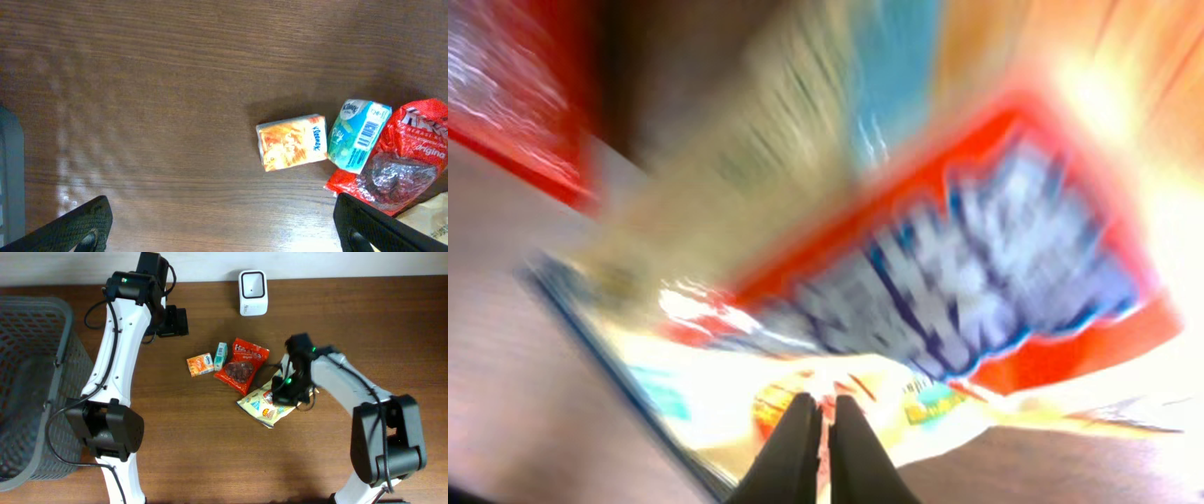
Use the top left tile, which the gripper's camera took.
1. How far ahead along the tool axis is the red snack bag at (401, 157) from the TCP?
6 inches
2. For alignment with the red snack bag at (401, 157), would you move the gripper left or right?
Right
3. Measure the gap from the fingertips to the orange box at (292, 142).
7 inches
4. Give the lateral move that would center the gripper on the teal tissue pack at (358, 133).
Right: 5 inches
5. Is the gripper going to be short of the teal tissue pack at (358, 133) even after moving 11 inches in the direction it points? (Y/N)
N
